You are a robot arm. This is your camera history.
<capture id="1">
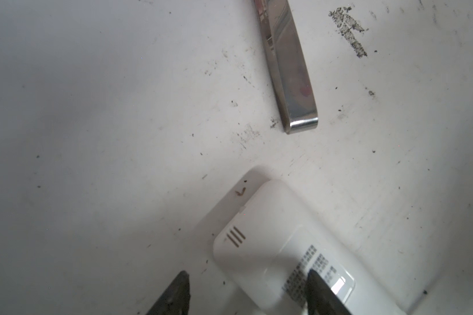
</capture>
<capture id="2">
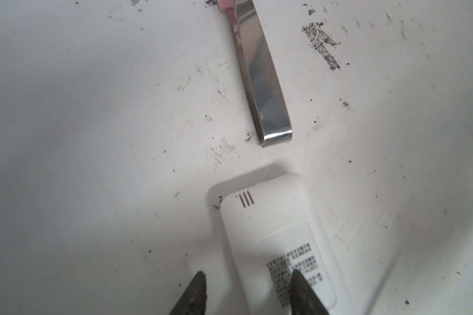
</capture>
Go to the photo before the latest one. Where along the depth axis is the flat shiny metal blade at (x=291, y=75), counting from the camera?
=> 12 cm
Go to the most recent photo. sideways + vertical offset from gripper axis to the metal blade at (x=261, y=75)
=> Right by 1 cm; up by 8 cm
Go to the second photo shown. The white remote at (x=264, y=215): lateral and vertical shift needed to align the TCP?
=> Right by 1 cm; up by 2 cm
